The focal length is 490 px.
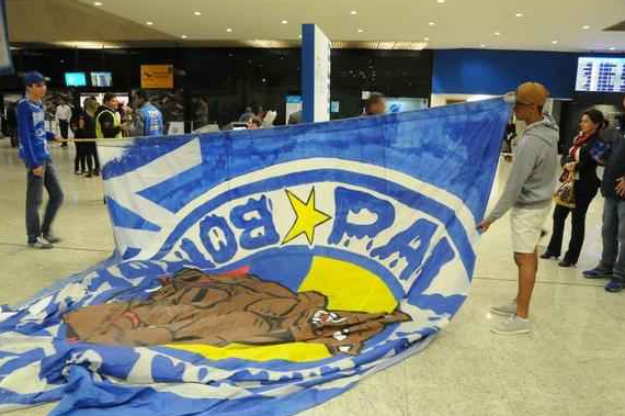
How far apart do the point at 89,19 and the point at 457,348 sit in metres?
12.6

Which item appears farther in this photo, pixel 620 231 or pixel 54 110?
pixel 54 110

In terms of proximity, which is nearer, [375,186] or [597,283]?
[375,186]

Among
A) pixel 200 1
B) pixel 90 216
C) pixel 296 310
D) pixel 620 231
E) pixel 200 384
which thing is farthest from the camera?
pixel 200 1

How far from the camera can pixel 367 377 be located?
2469mm

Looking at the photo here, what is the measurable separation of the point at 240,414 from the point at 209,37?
47.3 ft

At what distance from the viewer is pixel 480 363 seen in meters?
2.65

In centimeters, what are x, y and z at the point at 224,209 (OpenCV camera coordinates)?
(-63, 1, 349)

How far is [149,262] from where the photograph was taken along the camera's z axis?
357 centimetres

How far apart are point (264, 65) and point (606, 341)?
15648 millimetres

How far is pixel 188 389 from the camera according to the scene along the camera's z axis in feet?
7.38

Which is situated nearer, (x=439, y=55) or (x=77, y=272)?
(x=77, y=272)

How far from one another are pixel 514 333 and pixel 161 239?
8.25 ft

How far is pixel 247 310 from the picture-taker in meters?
2.92

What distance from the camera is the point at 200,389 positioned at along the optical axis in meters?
2.24

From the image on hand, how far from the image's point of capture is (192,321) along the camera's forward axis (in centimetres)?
281

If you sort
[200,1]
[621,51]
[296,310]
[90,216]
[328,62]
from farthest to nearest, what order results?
1. [621,51]
2. [200,1]
3. [90,216]
4. [328,62]
5. [296,310]

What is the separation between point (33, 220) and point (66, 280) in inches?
57.7

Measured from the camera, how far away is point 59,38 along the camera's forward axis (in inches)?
553

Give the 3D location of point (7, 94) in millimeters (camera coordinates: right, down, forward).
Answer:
(-12103, -4475, 19273)

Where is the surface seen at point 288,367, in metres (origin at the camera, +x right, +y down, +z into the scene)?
(-0.12, 0.79, 2.41)

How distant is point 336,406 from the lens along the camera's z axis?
223 cm

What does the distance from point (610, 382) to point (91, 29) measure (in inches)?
550
